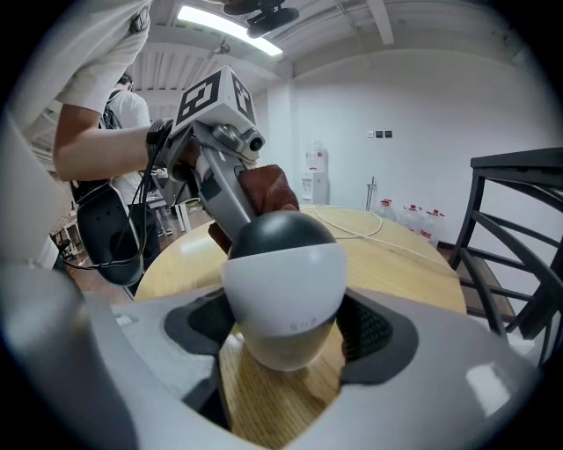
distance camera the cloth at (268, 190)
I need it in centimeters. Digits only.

11.9

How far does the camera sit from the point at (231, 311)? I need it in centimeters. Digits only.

8.5

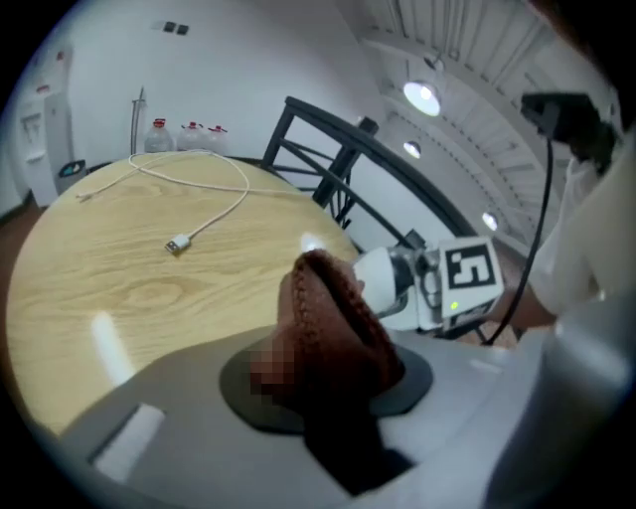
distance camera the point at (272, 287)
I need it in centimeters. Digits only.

17.9

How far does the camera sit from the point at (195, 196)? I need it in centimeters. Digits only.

19.6

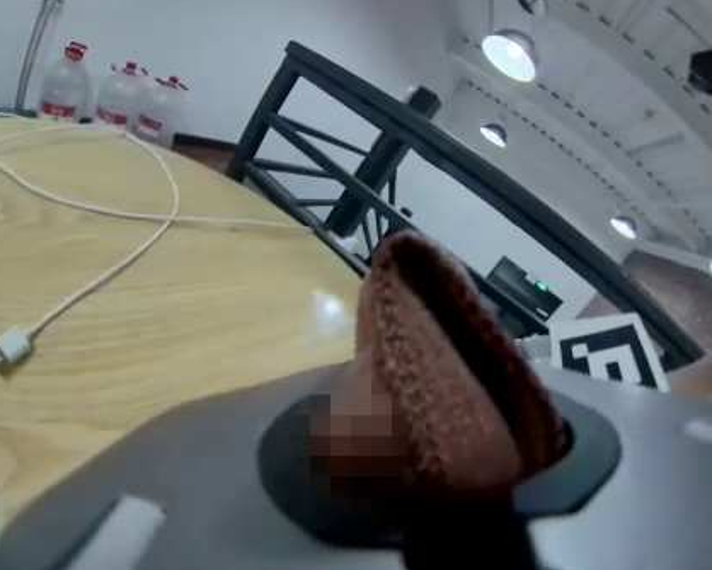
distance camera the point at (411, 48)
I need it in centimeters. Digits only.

226.6

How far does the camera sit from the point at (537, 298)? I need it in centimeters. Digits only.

327.5

